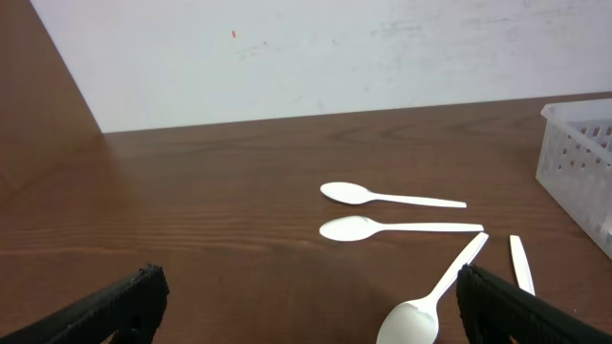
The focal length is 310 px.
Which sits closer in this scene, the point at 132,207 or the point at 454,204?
the point at 454,204

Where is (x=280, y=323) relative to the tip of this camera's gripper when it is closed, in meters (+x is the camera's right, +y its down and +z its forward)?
(-0.022, 0.094, 0.166)

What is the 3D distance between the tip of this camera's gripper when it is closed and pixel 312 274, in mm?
213

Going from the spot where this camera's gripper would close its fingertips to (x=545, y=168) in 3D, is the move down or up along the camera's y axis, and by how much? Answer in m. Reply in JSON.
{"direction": "up", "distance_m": 0.038}

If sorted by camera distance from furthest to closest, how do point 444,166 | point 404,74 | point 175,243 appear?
point 404,74 → point 444,166 → point 175,243

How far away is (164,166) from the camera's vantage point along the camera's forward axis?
51.6 cm

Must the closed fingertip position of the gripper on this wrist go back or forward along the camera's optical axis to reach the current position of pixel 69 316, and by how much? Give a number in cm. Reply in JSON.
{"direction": "back", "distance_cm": 3.3}

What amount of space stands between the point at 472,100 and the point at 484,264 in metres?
0.38

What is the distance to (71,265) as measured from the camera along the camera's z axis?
34.9 centimetres

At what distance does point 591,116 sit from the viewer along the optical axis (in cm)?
33.0

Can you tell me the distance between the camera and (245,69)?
1.852 feet

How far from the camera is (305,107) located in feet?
1.96

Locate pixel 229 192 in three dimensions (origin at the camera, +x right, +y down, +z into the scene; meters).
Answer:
(-0.108, 0.028, 0.431)

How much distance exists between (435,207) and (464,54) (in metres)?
0.31

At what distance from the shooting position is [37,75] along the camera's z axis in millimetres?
545

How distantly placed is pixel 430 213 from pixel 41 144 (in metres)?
0.65

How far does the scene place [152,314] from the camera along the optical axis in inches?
3.50

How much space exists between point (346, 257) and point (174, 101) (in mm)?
487

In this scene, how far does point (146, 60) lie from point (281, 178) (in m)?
0.36

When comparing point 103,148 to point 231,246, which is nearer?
point 231,246

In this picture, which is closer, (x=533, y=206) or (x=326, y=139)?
(x=533, y=206)

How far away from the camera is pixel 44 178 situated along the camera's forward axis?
1.755 feet

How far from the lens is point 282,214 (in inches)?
14.87

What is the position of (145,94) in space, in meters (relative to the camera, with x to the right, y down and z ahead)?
(-0.322, -0.156, 0.612)

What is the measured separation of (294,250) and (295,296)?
0.06 meters

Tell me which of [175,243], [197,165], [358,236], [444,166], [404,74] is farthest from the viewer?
[404,74]

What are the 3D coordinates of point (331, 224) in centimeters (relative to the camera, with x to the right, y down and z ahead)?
(2.6, 5.8, 35.1)
